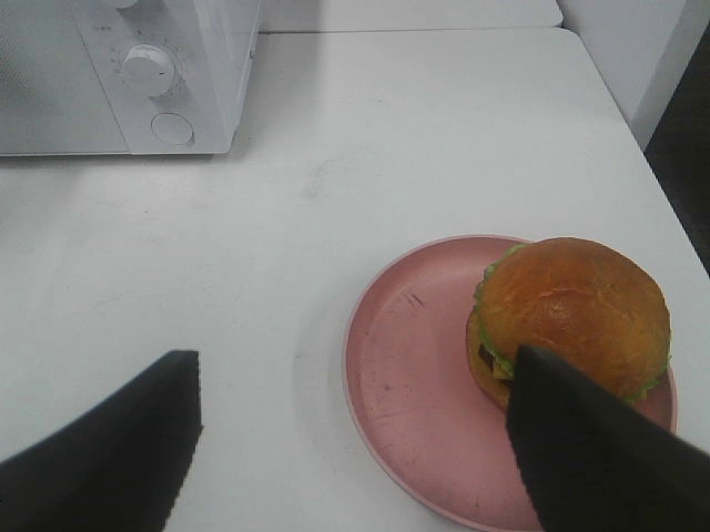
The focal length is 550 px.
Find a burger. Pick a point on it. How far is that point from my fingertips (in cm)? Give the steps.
Where the fingertips would meet: pixel (356, 388), depth ≈ 12.0 cm
Burger: pixel (577, 311), depth ≈ 29.8 cm
Ahead = object depth − fingertip depth = 29.8 − 12.0 = 17.8 cm
Right of the fingertips ≈ 11.9 cm
Down from the fingertips ≈ 0.5 cm
Distance = √(ahead² + right² + down²) = √(17.8² + 11.9² + 0.5²) = 21.4 cm
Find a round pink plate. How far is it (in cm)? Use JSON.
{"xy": [411, 367], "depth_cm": 38.2}
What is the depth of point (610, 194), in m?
0.497
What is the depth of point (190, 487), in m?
0.339
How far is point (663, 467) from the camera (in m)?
0.073
